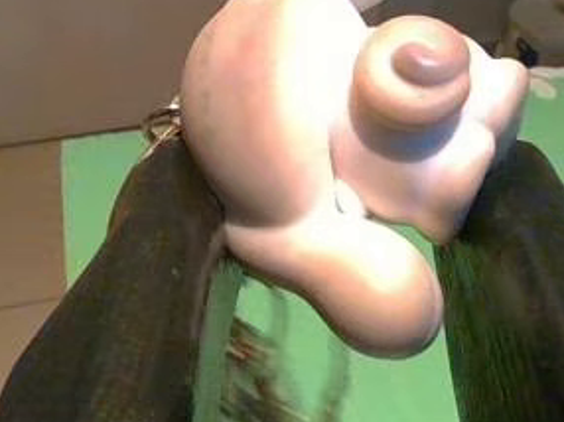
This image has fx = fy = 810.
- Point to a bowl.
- I can't answer that: there isn't a bowl in the photo.
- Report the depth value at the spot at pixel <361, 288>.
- The depth is 7.5 cm.
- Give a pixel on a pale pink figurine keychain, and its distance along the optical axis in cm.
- <334, 107>, 7.8 cm
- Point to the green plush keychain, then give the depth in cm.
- I can't spot any green plush keychain.
